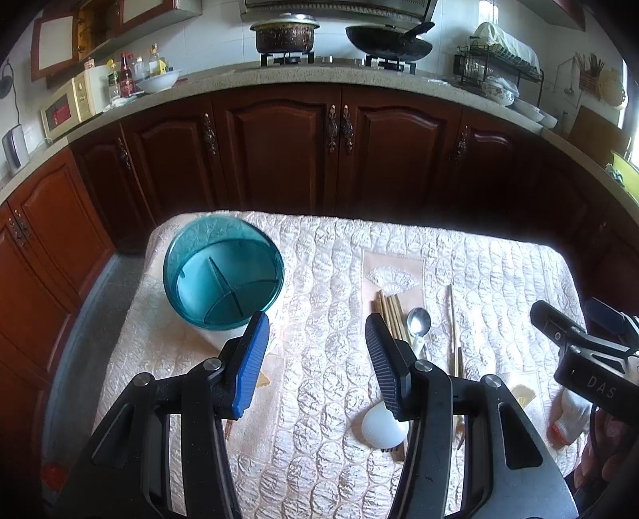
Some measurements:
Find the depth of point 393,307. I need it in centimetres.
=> 33.8 centimetres or so.
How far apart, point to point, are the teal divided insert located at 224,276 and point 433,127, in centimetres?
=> Roughly 76.5 centimetres in a straight line.
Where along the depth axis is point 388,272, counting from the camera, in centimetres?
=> Maybe 36.8 centimetres.
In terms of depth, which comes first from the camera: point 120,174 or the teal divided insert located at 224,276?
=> The teal divided insert located at 224,276, it seems.
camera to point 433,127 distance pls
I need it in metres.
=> Looks like 0.649 metres.
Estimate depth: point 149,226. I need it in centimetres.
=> Maybe 96.0 centimetres.
